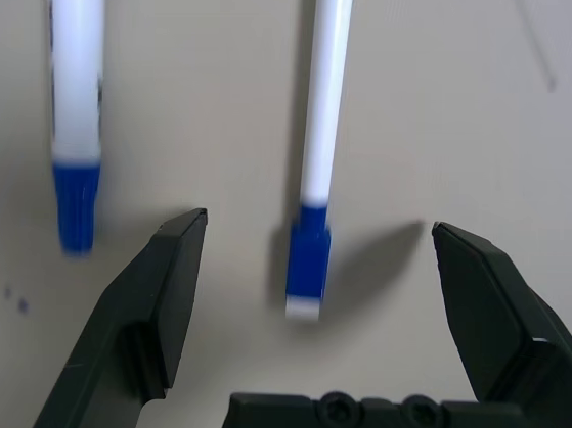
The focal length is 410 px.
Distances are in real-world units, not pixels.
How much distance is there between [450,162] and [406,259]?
3.7cm

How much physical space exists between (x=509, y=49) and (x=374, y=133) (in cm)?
4.5

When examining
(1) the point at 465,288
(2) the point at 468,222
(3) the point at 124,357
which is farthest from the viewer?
(2) the point at 468,222

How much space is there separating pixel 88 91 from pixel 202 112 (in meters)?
0.033

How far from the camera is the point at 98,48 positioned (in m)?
0.113

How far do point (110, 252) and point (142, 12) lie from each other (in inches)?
3.22

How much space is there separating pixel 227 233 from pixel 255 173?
24 mm

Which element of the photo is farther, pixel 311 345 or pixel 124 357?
pixel 311 345

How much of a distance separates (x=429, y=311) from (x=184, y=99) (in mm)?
114

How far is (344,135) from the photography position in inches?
5.02

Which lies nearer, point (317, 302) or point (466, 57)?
point (466, 57)

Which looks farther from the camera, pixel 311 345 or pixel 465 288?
pixel 311 345

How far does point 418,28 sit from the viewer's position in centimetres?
11.5

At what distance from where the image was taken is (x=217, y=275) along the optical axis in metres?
0.148

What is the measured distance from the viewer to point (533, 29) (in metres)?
0.114

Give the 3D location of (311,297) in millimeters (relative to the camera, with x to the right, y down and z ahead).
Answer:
(9, 29, 140)

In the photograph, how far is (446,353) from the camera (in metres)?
0.157

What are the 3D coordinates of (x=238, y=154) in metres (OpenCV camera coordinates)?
(-0.015, -0.019, 0.131)

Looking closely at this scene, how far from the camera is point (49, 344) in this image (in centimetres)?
16.2

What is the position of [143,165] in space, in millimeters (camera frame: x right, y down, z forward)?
(-47, -16, 133)

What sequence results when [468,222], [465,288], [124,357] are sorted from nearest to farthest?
[124,357] < [465,288] < [468,222]

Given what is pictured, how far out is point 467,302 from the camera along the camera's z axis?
0.338 feet

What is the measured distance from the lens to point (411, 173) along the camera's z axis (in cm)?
13.1
